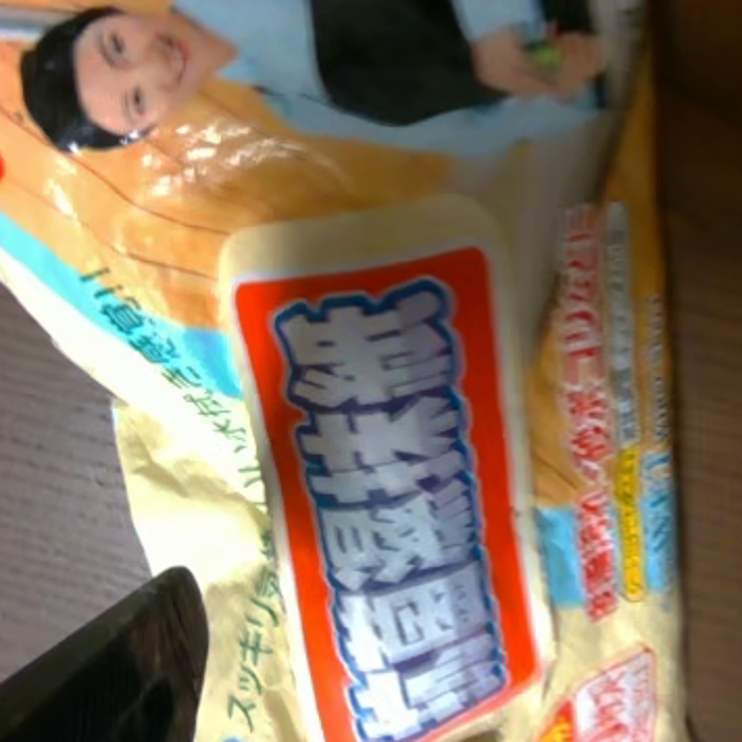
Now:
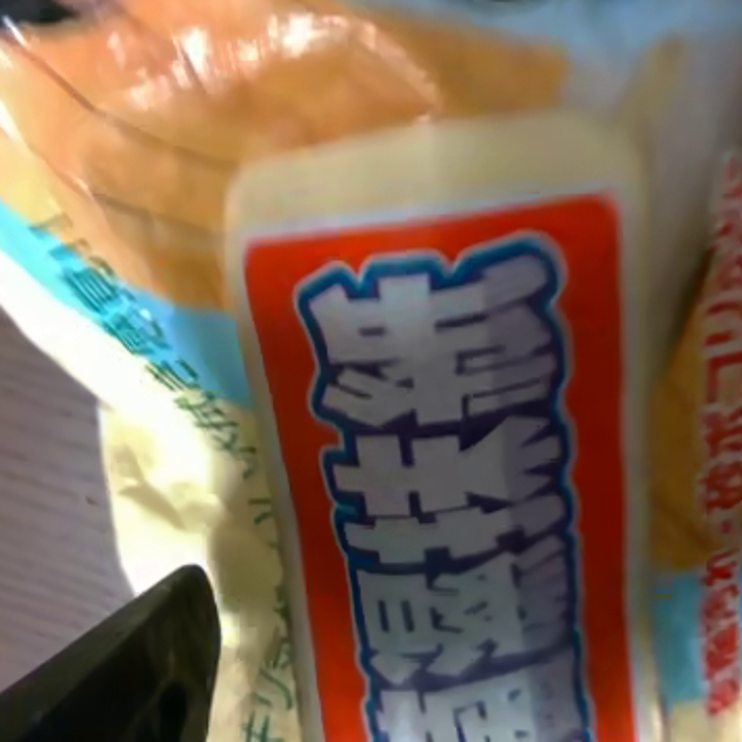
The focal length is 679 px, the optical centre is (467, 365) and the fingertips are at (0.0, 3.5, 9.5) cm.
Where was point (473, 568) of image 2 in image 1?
[403, 504]
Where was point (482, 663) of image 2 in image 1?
[414, 573]
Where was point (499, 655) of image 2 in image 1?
[425, 567]
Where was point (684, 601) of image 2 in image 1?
[565, 530]
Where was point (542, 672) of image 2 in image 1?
[457, 578]
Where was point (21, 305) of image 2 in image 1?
[67, 332]
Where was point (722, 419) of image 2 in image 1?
[583, 396]
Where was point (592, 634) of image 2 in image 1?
[492, 550]
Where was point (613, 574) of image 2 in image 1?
[503, 506]
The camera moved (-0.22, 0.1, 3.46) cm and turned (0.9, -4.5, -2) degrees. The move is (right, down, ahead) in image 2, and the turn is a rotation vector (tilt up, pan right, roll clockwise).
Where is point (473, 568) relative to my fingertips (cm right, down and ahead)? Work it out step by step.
Same point in image 1: (403, 504)
Lens distortion: small
Corrected for the turn = (403, 504) rotated by (-0.9, 4.5, 2) degrees = (451, 513)
Shift in y = 513 − 568 = -55 px
Pixels from centre = 513 − 365 = 148 px
Depth = (focal length × move down − pixels from centre × move ahead) / shift = (679 × 0.1 − 148 × 3.46) / (-55) = (67.9 − 512.08) / (-55) = -444.18 / (-55) = 8.1 cm
Right of the camera = (x − centre x) × depth / focal length = (473 − 467) × 8.1 / 679 = 0.1 cm
Down from the camera = (y − centre y) × depth / focal length = (568 − 365) × 8.1 / 679 = 2.4 cm
Offset = (right, down, depth) − fingertips = (0.1, 2.4, 8.1) − (0.0, 3.5, 9.5) = (0.1, -1.1, -1.4) cm
Would closing now pinch that exact spot? maybe
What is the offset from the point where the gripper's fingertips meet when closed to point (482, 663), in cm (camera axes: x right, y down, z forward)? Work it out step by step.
Same point in image 1: (414, 573)
Lens distortion: small
Corrected for the turn = (414, 573) rotated by (-0.9, 4.5, 2) degrees = (460, 583)
Shift in y = 583 − 663 = -80 px
Pixels from centre = 583 − 365 = 218 px
Depth = (focal length × move down − pixels from centre × move ahead) / shift = (679 × 0.1 − 218 × 3.46) / (-80) = (67.9 − 754.28) / (-80) = -686.38 / (-80) = 8.6 cm
Right of the camera = (x − centre x) × depth / focal length = (482 − 467) × 8.6 / 679 = 0.2 cm
Down from the camera = (y − centre y) × depth / focal length = (663 − 365) × 8.6 / 679 = 3.8 cm
Offset = (right, down, depth) − fingertips = (0.2, 3.8, 8.6) − (0.0, 3.5, 9.5) = (0.2, 0.3, -0.9) cm
Would closing now pinch that exact spot? yes
